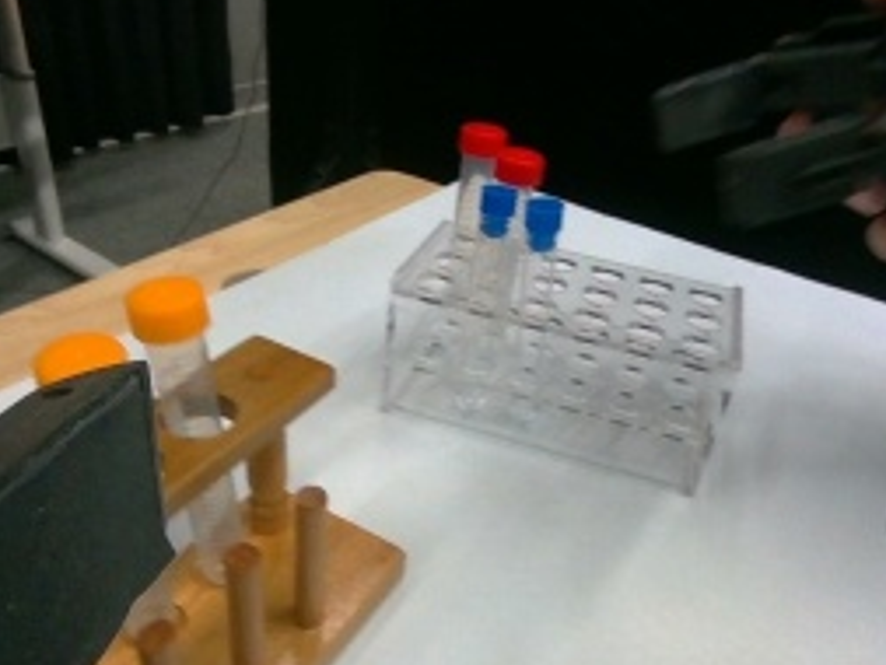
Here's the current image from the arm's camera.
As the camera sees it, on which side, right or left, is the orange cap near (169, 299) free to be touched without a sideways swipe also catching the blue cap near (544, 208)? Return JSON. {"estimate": "left"}
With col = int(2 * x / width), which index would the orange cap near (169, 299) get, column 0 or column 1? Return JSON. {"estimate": "column 0"}
